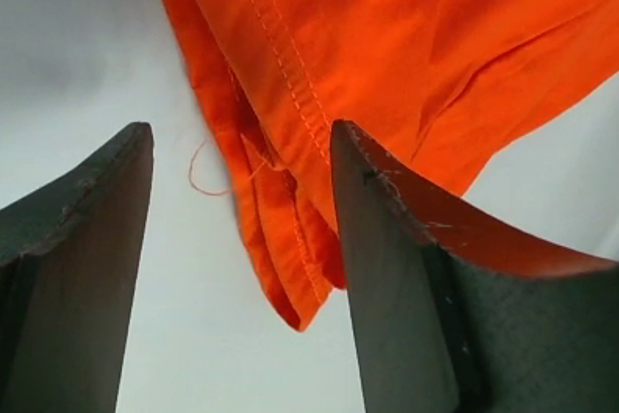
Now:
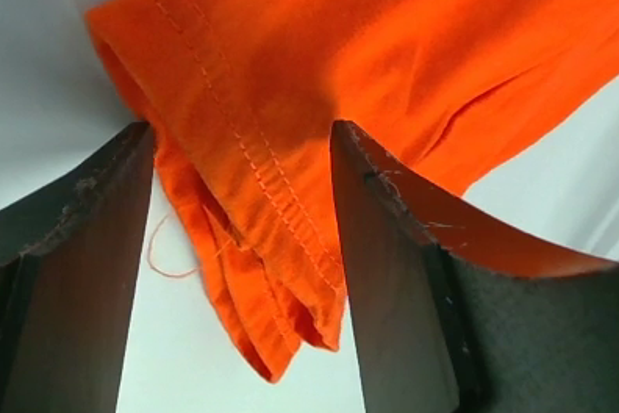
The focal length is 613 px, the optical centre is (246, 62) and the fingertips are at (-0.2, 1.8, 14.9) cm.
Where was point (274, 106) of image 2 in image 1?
[309, 29]
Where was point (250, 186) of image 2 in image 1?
[286, 105]
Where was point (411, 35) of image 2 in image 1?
out of view
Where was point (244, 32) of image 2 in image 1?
out of view
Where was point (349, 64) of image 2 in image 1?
out of view
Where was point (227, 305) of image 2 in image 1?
[259, 248]
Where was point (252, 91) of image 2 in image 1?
[290, 12]
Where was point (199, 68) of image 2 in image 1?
out of view
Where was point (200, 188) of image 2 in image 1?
[238, 113]
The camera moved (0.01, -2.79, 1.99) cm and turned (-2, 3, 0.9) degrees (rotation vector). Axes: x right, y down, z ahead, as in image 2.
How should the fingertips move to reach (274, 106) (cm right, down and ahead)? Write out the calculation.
Match in image 1: (309, 29)
Lens distortion: small
Without the rotation = (309, 29) rotated by (2, -3, -0.9) degrees = (276, 7)
Parallax in y = 7 - 106 = -99 px
Pixels from centre = 7 - 62 = -55 px
Depth = (focal length × move down - pixels from centre × move ahead) / parallax = (613 × (-2.79) - (-55) × 1.99) / (-99) = (-1710.27 - (-109.45)) / (-99) = -1600.82 / (-99) = 16.2 cm
Right of the camera = (x - centre x) × depth / focal length = (274 - 246) × 16.2 / 613 = 0.7 cm
Down from the camera = (y - centre y) × depth / focal length = (106 - 62) × 16.2 / 613 = 1.2 cm
Offset = (right, down, depth) - fingertips = (0.7, 1.2, 16.2) - (-0.2, 1.8, 14.9) = (0.9, -0.6, 1.3) cm
Between the fingers? maybe
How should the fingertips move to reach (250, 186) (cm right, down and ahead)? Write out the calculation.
Match in image 1: (286, 105)
Lens distortion: small
Without the rotation = (286, 105) rotated by (2, -3, -0.9) degrees = (254, 83)
Parallax in y = 83 - 186 = -103 px
Pixels from centre = 83 - 62 = 21 px
Depth = (focal length × move down - pixels from centre × move ahead) / parallax = (613 × (-2.79) - 21 × 1.99) / (-103) = (-1710.27 - 41.79) / (-103) = -1752.06 / (-103) = 17.0 cm
Right of the camera = (x - centre x) × depth / focal length = (250 - 246) × 17.0 / 613 = 0.1 cm
Down from the camera = (y - centre y) × depth / focal length = (186 - 62) × 17.0 / 613 = 3.4 cm
Offset = (right, down, depth) - fingertips = (0.1, 3.4, 17.0) - (-0.2, 1.8, 14.9) = (0.3, 1.6, 2.1) cm
Between the fingers? no
